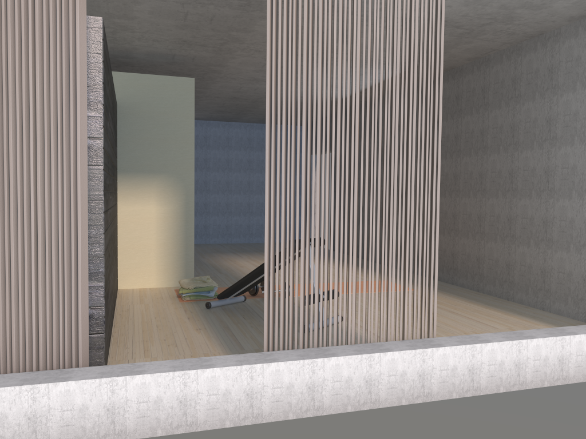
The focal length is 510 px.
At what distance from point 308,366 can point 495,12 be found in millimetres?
3612

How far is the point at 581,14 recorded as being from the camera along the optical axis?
177 inches

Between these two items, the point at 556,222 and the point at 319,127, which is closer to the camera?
the point at 319,127

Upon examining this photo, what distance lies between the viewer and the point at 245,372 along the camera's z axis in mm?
2570

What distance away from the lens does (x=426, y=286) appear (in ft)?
10.2

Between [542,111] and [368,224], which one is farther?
[368,224]

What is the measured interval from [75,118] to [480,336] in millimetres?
2628

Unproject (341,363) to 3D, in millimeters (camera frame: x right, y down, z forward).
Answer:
(263, 775, 2732)

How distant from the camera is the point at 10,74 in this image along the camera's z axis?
7.78 feet

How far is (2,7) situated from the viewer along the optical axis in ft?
7.70

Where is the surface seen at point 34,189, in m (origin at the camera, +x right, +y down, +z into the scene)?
(-1.24, -0.14, 2.43)

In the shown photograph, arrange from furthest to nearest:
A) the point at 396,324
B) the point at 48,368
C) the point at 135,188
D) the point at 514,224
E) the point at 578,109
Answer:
the point at 135,188
the point at 514,224
the point at 578,109
the point at 396,324
the point at 48,368

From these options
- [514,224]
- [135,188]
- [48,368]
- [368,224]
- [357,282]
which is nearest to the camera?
[48,368]

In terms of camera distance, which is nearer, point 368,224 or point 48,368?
point 48,368

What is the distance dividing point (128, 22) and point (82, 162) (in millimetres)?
2932

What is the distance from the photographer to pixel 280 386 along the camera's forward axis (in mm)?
2631

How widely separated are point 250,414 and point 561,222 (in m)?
3.72

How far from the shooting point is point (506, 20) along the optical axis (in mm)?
4688

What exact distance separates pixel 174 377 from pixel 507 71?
4.88 metres

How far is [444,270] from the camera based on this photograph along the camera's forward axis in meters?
6.67

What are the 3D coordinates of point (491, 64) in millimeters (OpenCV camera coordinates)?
(2267, -1770, 5803)

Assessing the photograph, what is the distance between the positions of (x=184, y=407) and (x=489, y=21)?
4.28 m

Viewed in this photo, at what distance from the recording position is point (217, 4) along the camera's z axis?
4.38m
